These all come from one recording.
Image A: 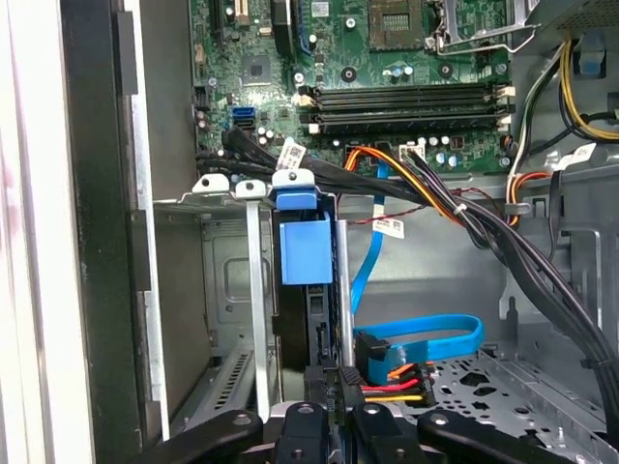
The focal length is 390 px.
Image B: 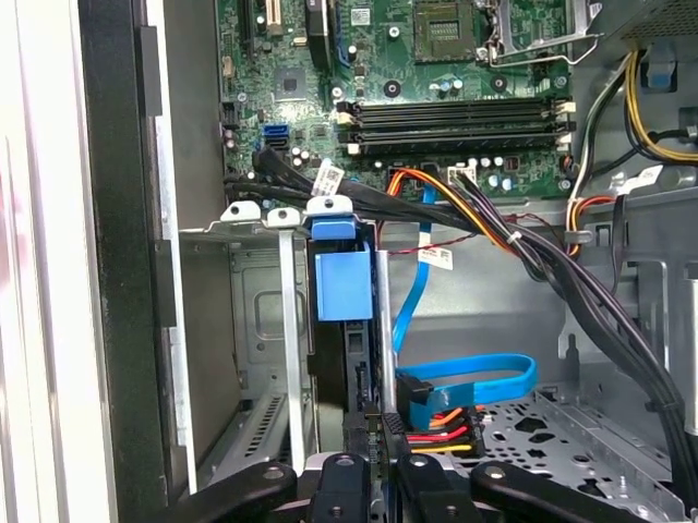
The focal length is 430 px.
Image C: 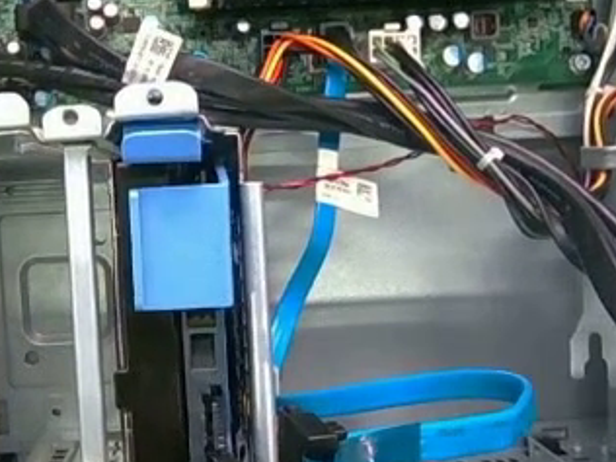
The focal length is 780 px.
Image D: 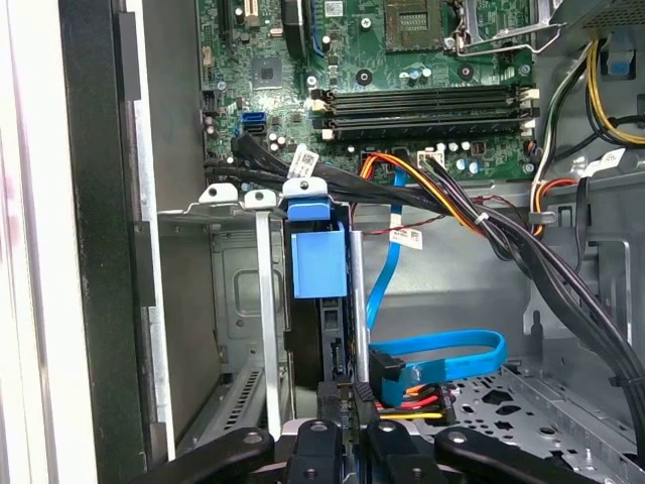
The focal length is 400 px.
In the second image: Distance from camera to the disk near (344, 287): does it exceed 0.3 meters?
No.
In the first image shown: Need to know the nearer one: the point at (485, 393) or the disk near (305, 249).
The disk near (305, 249) is nearer the lens.
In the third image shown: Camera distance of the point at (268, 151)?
About 0.31 meters.
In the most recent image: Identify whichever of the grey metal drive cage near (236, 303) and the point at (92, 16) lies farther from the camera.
The grey metal drive cage near (236, 303) lies farther out.
